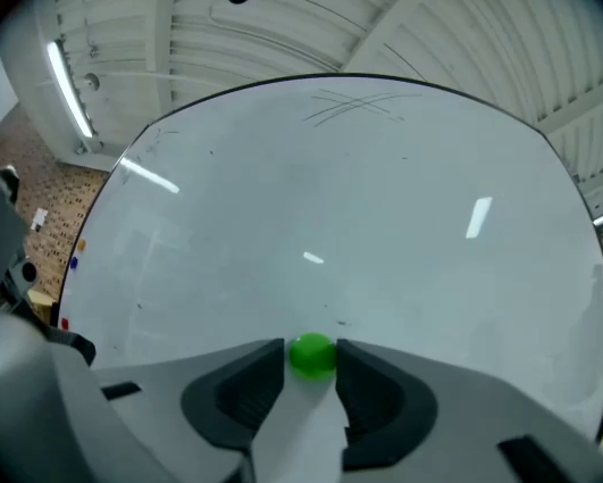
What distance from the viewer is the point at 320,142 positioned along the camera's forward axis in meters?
0.180

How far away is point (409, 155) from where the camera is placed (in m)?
0.156

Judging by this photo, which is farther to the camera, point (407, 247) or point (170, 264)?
point (170, 264)

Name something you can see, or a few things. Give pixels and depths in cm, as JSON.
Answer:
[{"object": "green magnet", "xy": [311, 355], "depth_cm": 9.5}, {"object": "whiteboard", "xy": [348, 192], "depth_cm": 14.6}]

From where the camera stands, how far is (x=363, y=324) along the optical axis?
0.332ft

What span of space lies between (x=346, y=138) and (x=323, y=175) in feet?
0.219

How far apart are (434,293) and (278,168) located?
17.8 cm

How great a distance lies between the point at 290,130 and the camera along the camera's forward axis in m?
0.200

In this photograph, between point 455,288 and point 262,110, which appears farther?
point 262,110

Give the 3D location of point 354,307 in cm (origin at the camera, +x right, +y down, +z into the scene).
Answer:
(3.6, 4.4, 10.7)

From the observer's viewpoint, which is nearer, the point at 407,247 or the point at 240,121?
the point at 407,247

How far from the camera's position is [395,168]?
0.150m

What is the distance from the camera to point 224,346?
10.9cm

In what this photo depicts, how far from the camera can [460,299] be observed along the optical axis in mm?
94

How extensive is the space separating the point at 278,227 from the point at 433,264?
0.126 meters

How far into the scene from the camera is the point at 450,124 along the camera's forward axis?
176mm

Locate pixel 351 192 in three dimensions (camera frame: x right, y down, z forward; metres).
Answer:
(0.043, -0.043, 0.145)

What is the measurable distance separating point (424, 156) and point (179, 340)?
29.6 centimetres
